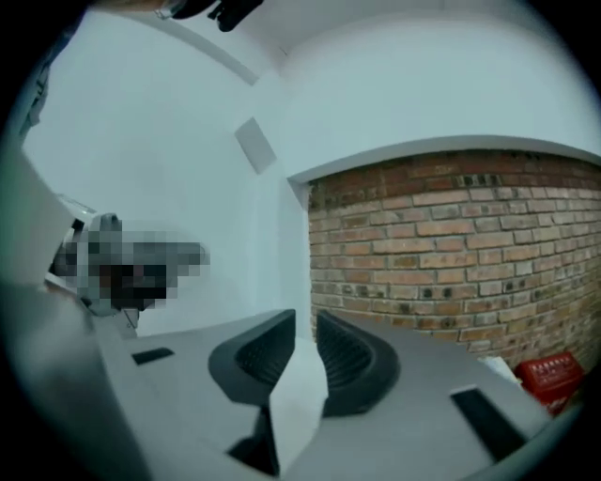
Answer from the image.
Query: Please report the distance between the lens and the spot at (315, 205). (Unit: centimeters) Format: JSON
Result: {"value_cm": 70.8}
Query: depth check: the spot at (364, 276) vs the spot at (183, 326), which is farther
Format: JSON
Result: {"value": "spot at (364, 276)"}
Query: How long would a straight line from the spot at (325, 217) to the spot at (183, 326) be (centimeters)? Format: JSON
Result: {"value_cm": 72.6}
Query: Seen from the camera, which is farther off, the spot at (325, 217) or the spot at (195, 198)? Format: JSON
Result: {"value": "spot at (325, 217)"}
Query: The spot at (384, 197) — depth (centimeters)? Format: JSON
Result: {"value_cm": 53.1}
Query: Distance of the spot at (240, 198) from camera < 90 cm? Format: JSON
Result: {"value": true}
